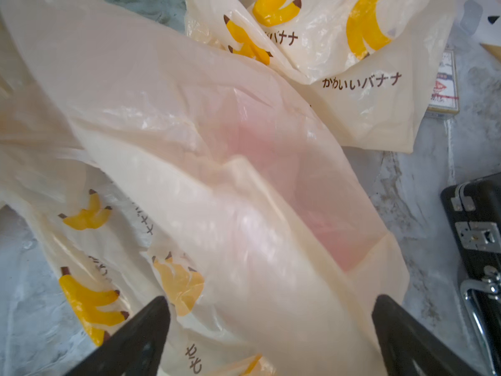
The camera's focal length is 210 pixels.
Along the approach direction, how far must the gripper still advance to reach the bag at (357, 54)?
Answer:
13 cm
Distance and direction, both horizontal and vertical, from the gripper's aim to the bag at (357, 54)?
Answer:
6 cm to the right, 10 cm up
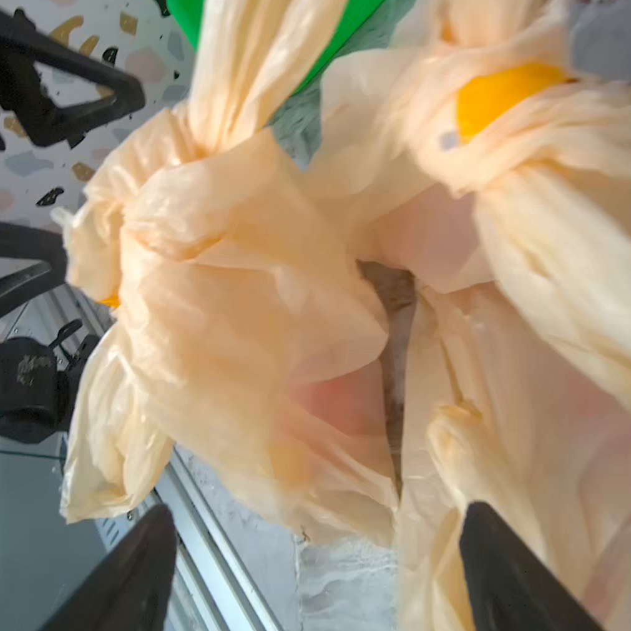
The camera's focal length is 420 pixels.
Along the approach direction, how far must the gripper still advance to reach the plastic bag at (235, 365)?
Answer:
6 cm
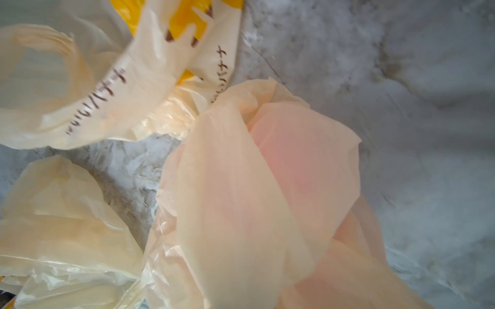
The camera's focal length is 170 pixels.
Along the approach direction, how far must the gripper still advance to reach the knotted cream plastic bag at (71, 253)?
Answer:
8 cm
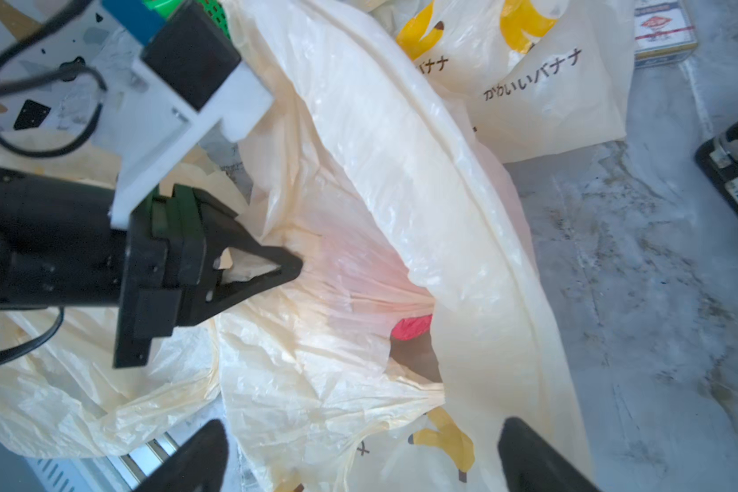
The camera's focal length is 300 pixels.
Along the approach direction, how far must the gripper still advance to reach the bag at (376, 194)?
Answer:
7 cm
